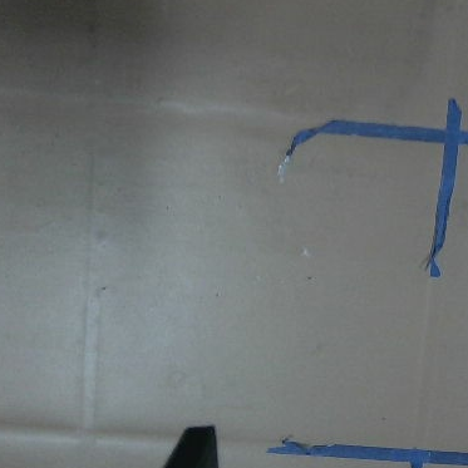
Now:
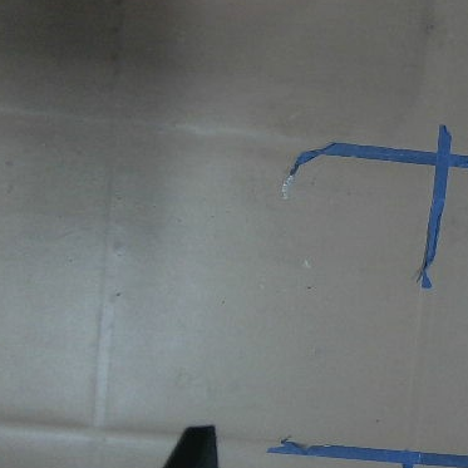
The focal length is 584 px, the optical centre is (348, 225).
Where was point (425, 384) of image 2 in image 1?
[435, 378]
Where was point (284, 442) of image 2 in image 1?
[285, 442]
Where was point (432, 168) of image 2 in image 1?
[440, 147]
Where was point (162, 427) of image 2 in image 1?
[155, 428]
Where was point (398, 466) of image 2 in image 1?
[406, 465]
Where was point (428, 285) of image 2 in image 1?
[437, 274]
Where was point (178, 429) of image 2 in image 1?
[173, 430]
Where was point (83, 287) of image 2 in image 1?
[65, 281]
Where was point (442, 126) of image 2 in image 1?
[451, 100]
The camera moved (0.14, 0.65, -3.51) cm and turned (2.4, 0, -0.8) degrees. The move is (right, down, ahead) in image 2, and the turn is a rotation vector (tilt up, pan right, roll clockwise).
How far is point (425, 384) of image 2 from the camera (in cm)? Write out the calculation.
Same point in image 1: (435, 378)
Lens distortion: small
Without the rotation = (435, 378) rotated by (-2.4, 0, 0.8) degrees = (434, 406)
Shift in y = 406 − 384 = 22 px
Pixels from centre = 406 − 225 = 181 px
Depth = (focal length × move down − pixels from centre × move ahead) ÷ shift = (584 × 0.65 − 181 × (-3.51)) ÷ 22 = (379.6 − (-635.31)) ÷ 22 = 1014.91 ÷ 22 = 46.1 cm
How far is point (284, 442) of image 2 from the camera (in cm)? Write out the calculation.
Same point in image 1: (285, 442)
Lens distortion: small
Without the rotation = (285, 442) rotated by (-2.4, 0, 0.8) degrees = (281, 469)
Shift in y = 469 − 442 = 27 px
Pixels from centre = 469 − 225 = 244 px
Depth = (focal length × move down − pixels from centre × move ahead) ÷ shift = (584 × 0.65 − 244 × (-3.51)) ÷ 27 = (379.6 − (-856.44)) ÷ 27 = 1236.04 ÷ 27 = 45.8 cm
